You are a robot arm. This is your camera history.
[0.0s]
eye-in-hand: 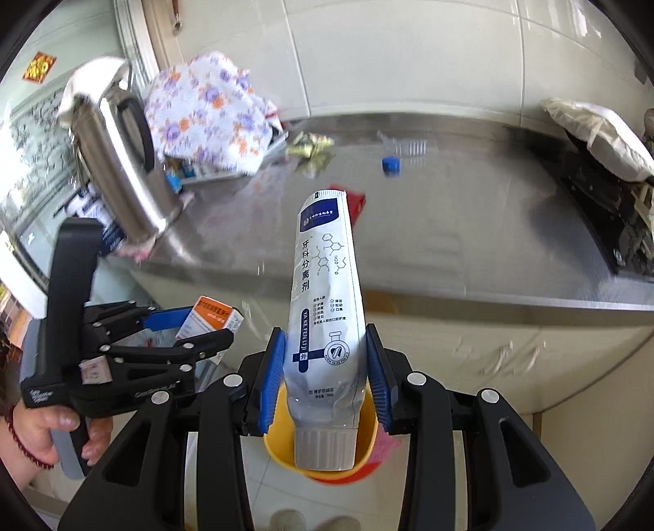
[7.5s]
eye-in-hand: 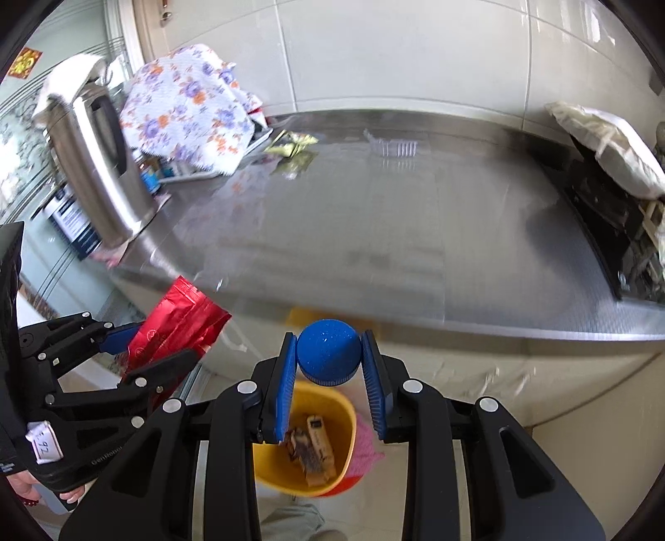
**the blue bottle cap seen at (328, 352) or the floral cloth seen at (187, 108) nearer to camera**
blue bottle cap

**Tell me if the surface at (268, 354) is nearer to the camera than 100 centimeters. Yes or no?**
yes

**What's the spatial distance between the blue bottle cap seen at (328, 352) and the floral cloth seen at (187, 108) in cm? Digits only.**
61.4

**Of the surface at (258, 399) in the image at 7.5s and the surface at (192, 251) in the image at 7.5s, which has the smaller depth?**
surface at (258, 399) in the image at 7.5s

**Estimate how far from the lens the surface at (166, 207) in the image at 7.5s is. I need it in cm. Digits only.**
42.3

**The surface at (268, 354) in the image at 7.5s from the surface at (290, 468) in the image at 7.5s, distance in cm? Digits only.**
31.9

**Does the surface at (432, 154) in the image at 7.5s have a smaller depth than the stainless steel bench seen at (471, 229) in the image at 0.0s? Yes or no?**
no

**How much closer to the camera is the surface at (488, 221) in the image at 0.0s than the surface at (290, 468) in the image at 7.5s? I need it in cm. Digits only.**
20.0

